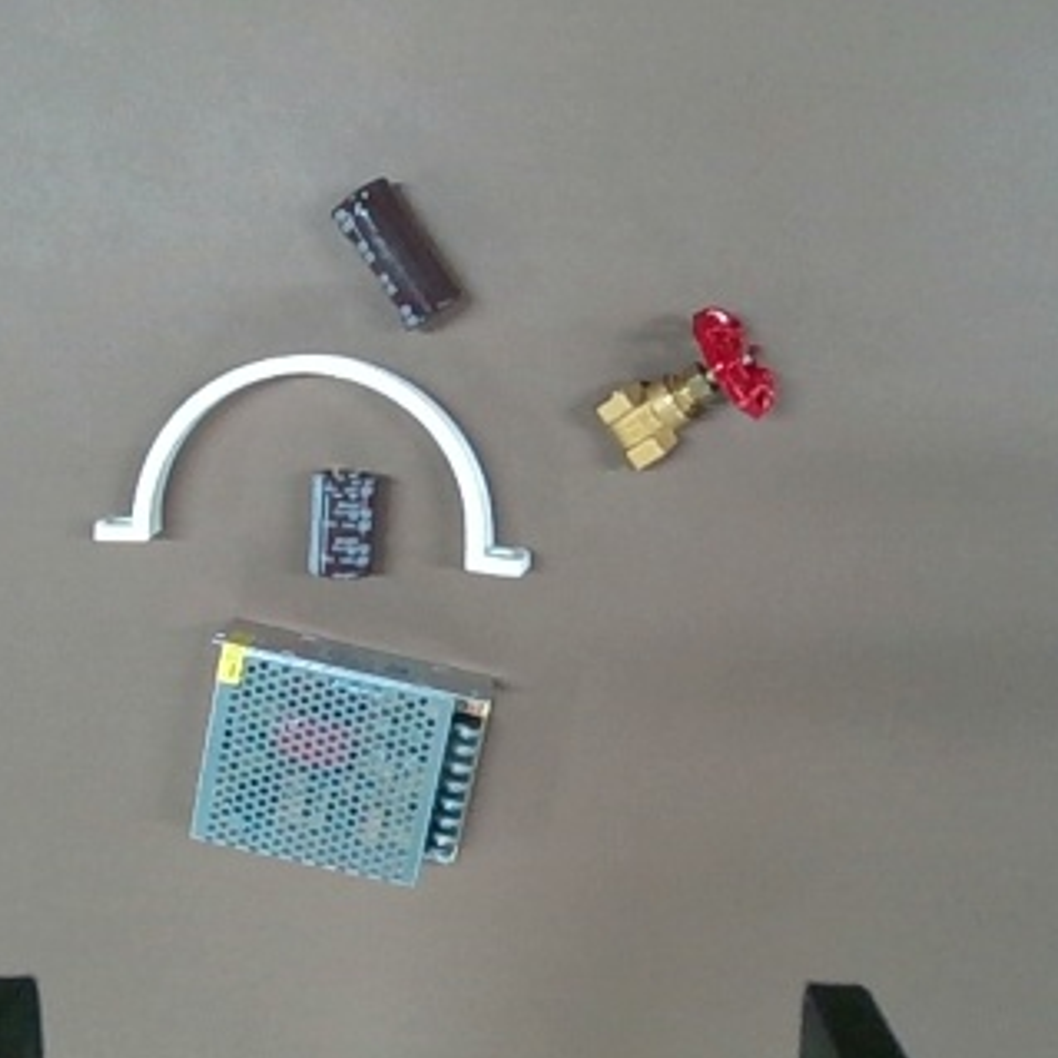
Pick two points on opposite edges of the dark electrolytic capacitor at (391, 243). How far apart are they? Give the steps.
True span ≈ 6.2 cm
Edges: (358, 193), (439, 314)
Span in the image = sqrt((439 - 358)^2 + (314 - 193)^2) = 146 px
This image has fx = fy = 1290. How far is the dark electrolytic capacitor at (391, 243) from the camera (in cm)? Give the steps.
Depth = focal length * true span / span in the image = 1290 * 6.2 / 146 = 54.8 cm
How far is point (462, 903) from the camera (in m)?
0.64
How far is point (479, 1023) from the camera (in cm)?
65.8
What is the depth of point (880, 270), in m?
0.57
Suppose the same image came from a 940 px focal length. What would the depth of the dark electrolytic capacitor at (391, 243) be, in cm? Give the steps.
Depth = focal length * true span / span in the image = 940 * 6.2 / 146 = 39.9 cm
